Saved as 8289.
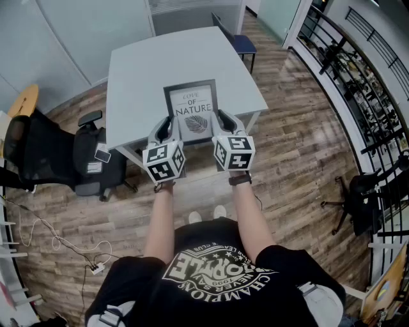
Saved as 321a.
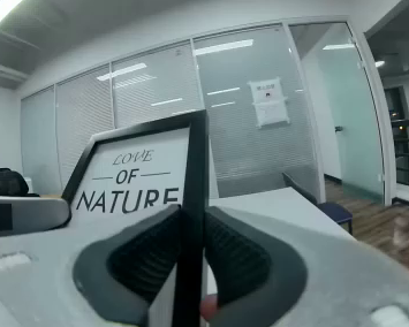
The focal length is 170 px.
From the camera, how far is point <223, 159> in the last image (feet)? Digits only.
5.8

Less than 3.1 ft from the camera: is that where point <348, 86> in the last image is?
no

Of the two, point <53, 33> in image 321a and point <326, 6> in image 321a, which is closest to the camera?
point <326, 6> in image 321a

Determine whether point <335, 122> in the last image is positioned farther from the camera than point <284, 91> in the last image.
yes

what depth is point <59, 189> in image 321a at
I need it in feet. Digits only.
6.8

